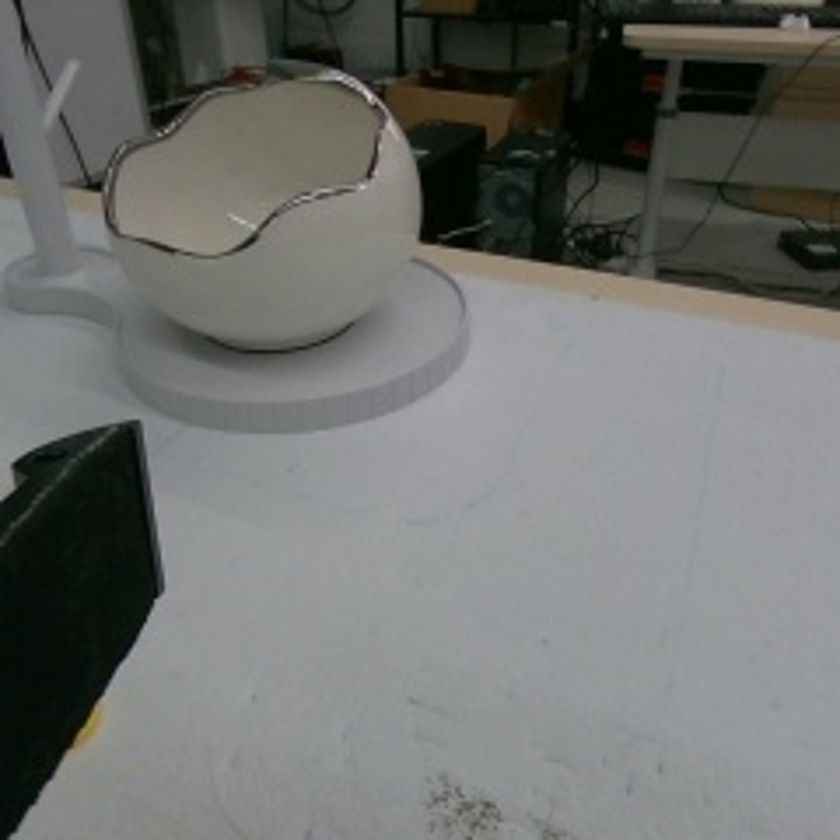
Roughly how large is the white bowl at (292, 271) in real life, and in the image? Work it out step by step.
True span ≈ 12.3 cm
Opposite edges: (142, 292), (402, 134)
Span in pixels = √((402 − 142)² + (292 − 134)²) = 304 px
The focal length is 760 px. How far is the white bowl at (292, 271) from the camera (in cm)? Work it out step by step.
Depth = focal length × true span / span in pixels = 760 × 12.3 / 304 = 30.8 cm
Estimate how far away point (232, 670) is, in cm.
21.4
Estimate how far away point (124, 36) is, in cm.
223.2
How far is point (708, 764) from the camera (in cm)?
19.0
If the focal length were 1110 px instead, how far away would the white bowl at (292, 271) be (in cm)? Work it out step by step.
Depth = focal length × true span / span in pixels = 1110 × 12.3 / 304 = 44.9 cm
